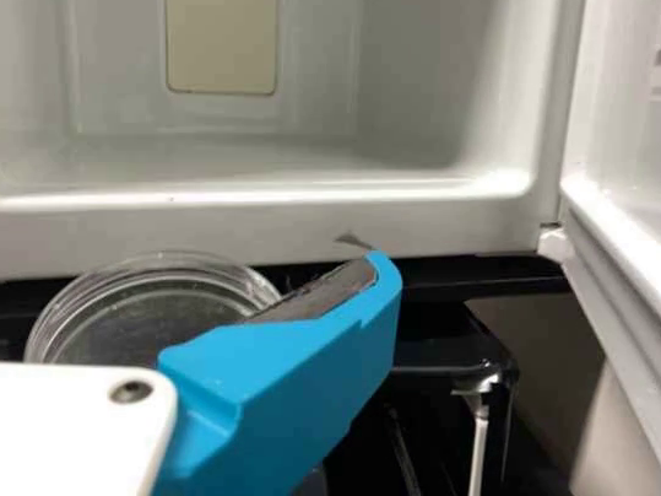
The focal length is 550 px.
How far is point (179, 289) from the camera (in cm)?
23.8
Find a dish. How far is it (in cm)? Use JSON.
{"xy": [150, 318], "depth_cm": 23.1}
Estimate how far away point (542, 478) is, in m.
0.34
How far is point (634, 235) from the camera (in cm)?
16.0
